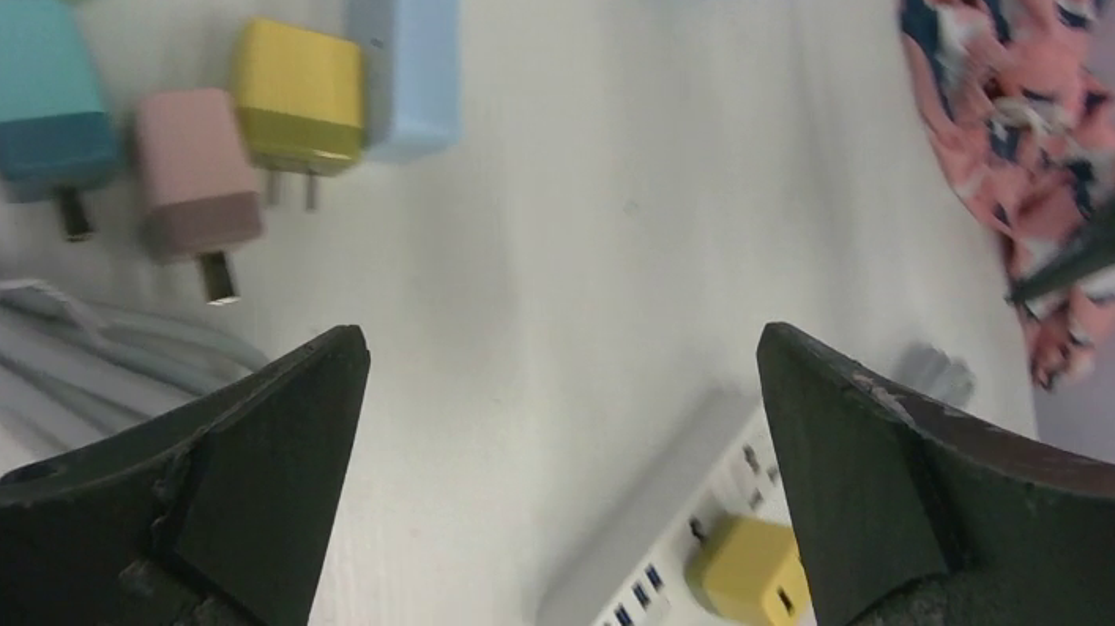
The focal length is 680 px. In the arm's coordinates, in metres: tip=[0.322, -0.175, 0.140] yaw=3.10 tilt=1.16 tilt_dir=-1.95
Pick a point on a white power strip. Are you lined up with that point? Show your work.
White power strip: at (710, 480)
Spot straight below the gripper: (350, 347)
Error right in the image ≈ 0.165 m
Error up in the image ≈ -0.061 m
Image right, in the arm's axes = (cos(yaw), sin(yaw)) = (cos(3.10), sin(3.10)) = (-0.999, 0.042)
Image up, in the arm's axes = (-sin(yaw), cos(yaw)) = (-0.042, -0.999)
Move = error right * image right + error up * image up = 0.165 * (-0.999, 0.042) + (-0.061) * (-0.042, -0.999) = (-0.162, 0.068) m
Goal = tip + move = (0.322, -0.175) + (-0.162, 0.068) = (0.160, -0.107) m
Length of the move = sqrt((-0.162)^2 + 0.068^2) = 0.176 m
Lined up (within 0.02 m)? 0.176 >= 0.02, so no
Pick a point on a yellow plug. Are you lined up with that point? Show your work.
Yellow plug: at (743, 574)
Spot straight below the gripper: (350, 347)
Error right in the image ≈ 0.150 m
Error up in the image ≈ -0.094 m
Image right, in the arm's axes = (cos(yaw), sin(yaw)) = (cos(3.10), sin(3.10)) = (-0.999, 0.042)
Image up, in the arm's axes = (-sin(yaw), cos(yaw)) = (-0.042, -0.999)
Move = error right * image right + error up * image up = 0.150 * (-0.999, 0.042) + (-0.094) * (-0.042, -0.999) = (-0.146, 0.100) m
Goal = tip + move = (0.322, -0.175) + (-0.146, 0.100) = (0.176, -0.075) m
Length of the move = sqrt((-0.146)^2 + 0.100^2) = 0.177 m
Lined up (within 0.02 m)? 0.177 >= 0.02, so no
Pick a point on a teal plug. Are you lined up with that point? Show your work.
Teal plug: at (27, 67)
Spot straight below the gripper: (350, 347)
Error right in the image ≈ -0.101 m
Error up in the image ≈ 0.068 m
Image right, in the arm's axes = (cos(yaw), sin(yaw)) = (cos(3.10), sin(3.10)) = (-0.999, 0.042)
Image up, in the arm's axes = (-sin(yaw), cos(yaw)) = (-0.042, -0.999)
Move = error right * image right + error up * image up = -0.101 * (-0.999, 0.042) + 0.068 * (-0.042, -0.999) = (0.098, -0.072) m
Goal = tip + move = (0.322, -0.175) + (0.098, -0.072) = (0.420, -0.247) m
Length of the move = sqrt(0.098^2 + (-0.072)^2) = 0.122 m
Lined up (within 0.02 m)? 0.122 >= 0.02, so no
